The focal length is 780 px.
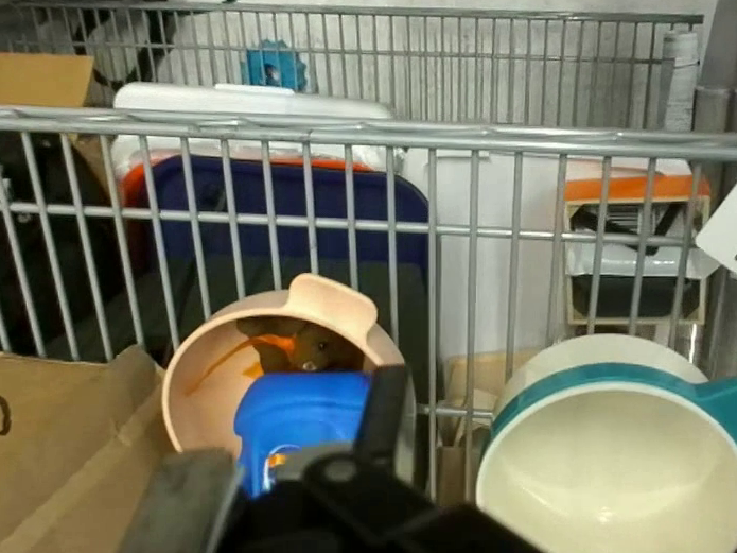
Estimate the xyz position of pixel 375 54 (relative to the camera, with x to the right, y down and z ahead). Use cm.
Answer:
(1.2, -27.3, 98.2)

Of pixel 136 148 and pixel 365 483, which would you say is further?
pixel 136 148

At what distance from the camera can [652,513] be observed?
386 millimetres

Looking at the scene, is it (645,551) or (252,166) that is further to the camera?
(252,166)

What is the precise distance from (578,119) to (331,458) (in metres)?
0.897

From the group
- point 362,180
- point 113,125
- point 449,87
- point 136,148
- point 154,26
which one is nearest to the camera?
point 113,125

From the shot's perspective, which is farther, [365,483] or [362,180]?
[362,180]

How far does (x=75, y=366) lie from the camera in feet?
1.423

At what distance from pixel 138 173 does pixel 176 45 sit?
0.321 m

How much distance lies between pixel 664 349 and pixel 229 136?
22.6 centimetres

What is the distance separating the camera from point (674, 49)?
0.810 m

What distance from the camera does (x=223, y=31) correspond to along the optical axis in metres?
1.063

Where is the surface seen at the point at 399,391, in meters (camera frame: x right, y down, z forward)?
(0.006, 0.021, 0.142)

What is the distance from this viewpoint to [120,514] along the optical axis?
387 millimetres

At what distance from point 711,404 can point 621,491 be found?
5.9 centimetres

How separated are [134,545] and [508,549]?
0.155ft

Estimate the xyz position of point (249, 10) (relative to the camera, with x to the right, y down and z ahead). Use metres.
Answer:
(-0.140, -0.322, 0.993)

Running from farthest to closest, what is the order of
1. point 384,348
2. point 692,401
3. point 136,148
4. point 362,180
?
point 136,148 → point 362,180 → point 384,348 → point 692,401

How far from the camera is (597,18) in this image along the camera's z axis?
2.847 ft

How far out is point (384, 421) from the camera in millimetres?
132

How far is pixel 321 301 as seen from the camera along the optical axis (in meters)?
0.341

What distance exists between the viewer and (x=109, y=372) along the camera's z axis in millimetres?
407

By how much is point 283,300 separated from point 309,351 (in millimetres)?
31
